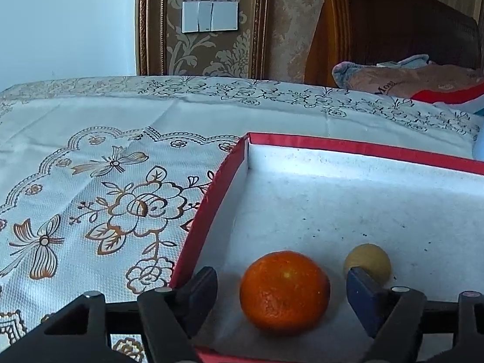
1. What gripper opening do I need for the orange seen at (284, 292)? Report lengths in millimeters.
Around 43 mm.
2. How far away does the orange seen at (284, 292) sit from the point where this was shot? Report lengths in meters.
Around 0.141 m.
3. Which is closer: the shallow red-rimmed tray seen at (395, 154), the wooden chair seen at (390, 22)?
The shallow red-rimmed tray.
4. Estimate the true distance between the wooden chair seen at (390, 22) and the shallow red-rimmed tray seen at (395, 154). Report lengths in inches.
Around 47.4 in.
